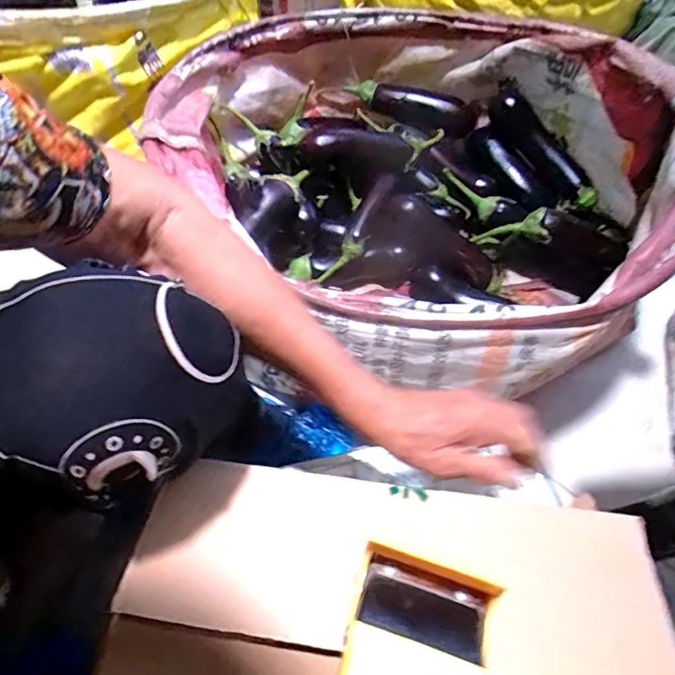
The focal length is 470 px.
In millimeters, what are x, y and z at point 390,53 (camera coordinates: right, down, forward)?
(81, -437, 722)

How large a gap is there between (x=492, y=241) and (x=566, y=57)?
252 millimetres

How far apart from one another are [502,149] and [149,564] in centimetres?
73.6

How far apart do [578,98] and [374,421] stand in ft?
1.861

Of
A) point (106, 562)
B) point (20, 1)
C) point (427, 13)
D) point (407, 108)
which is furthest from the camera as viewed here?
point (407, 108)

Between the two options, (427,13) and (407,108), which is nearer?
(427,13)

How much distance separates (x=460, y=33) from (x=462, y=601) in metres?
0.748

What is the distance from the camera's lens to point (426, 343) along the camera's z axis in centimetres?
44.3

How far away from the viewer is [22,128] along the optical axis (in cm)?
23.1

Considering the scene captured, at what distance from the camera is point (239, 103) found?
0.752 meters

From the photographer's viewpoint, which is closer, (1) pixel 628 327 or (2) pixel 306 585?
(2) pixel 306 585

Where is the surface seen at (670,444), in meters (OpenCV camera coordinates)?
(0.428, 0.137, 0.603)

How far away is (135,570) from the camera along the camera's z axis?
0.253 meters

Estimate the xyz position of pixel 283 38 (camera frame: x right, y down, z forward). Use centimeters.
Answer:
(-7.9, -44.1, 69.1)

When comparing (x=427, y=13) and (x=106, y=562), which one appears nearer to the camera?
(x=106, y=562)

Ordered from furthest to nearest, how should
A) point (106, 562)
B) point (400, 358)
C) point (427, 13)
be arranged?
point (427, 13) > point (106, 562) > point (400, 358)

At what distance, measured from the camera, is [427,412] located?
0.344 meters

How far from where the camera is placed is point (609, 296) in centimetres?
41.9

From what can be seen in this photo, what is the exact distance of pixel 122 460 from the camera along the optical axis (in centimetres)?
19.4

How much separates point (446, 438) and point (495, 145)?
572mm

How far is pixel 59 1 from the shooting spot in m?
0.588

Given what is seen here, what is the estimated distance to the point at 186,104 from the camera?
60.2 cm

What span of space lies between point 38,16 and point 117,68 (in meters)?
0.098
